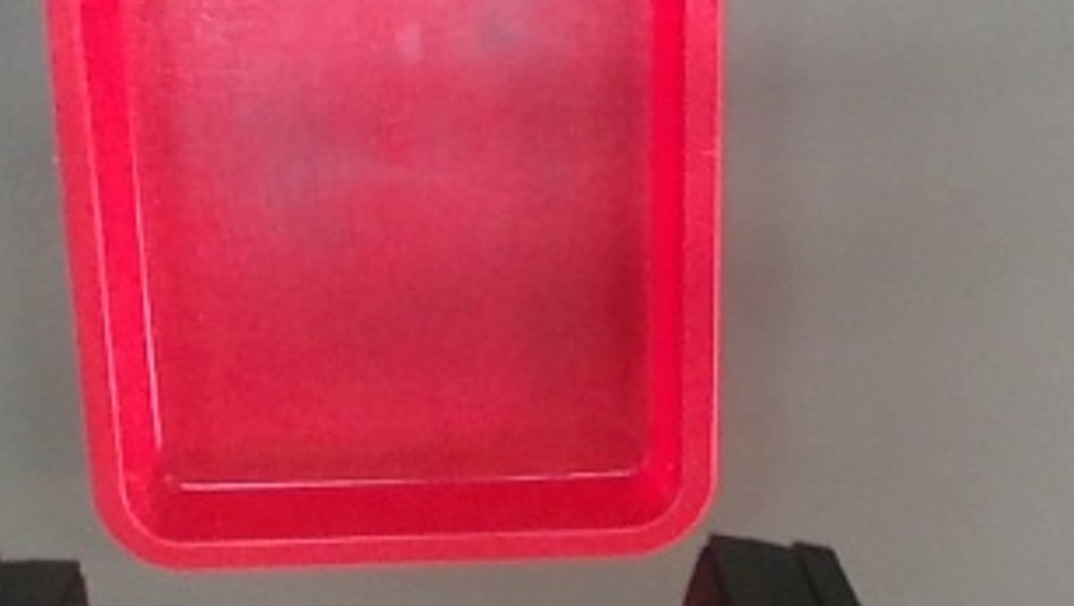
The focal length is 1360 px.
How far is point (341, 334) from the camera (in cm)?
58.6
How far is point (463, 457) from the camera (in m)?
0.598
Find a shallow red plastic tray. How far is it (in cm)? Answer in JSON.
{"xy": [383, 19], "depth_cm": 55.8}
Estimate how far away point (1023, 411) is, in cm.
60.0
